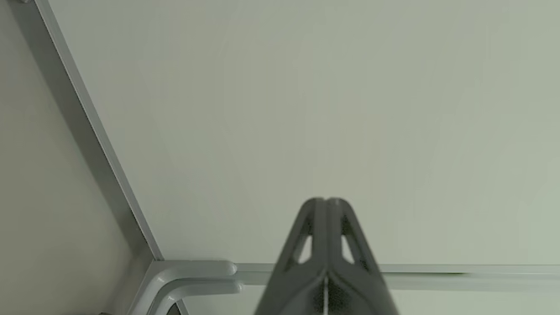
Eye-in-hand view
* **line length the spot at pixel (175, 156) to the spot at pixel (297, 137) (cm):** 21.5
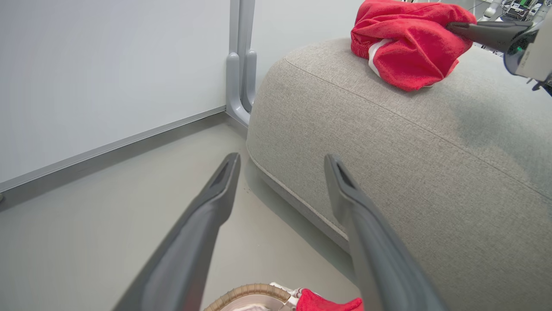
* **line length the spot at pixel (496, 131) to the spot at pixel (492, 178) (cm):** 6.1
